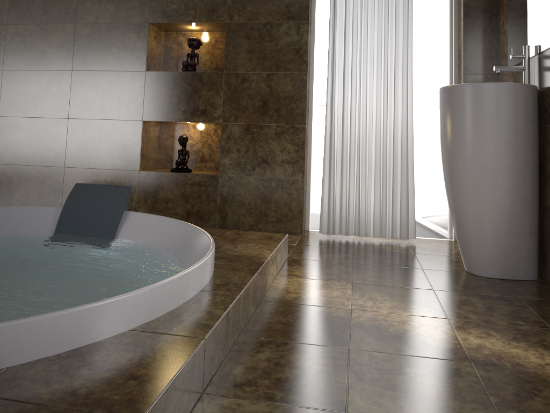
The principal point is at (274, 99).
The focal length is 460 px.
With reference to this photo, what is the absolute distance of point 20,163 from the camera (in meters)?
3.46

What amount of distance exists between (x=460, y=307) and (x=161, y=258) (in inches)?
47.0

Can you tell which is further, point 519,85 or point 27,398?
point 519,85

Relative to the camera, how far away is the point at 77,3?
3.51 m

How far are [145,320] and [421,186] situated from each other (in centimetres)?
298

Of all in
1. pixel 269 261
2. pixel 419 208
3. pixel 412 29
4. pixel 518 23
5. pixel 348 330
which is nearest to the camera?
pixel 348 330

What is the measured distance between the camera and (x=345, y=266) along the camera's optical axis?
2274 mm

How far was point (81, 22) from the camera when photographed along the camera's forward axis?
349 cm

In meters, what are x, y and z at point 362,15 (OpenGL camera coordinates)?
(0.59, 0.56, -3.10)

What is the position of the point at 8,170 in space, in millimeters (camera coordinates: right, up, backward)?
(-1993, -532, -3477)

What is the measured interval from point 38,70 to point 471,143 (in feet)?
10.0

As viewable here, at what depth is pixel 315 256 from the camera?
2459 millimetres

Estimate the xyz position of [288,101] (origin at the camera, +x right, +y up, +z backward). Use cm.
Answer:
(9, -1, -315)

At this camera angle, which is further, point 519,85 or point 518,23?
point 518,23

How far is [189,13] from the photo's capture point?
3.34 m

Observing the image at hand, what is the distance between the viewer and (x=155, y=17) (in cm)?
339

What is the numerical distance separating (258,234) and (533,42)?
1675 mm

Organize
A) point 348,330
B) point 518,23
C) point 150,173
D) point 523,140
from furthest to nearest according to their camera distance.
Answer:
point 150,173, point 518,23, point 523,140, point 348,330

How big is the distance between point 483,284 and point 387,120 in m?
1.19

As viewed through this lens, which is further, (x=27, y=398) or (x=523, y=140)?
(x=523, y=140)

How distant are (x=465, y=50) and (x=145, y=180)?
2335 mm

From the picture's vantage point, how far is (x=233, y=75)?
10.6 feet

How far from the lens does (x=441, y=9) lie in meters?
3.42
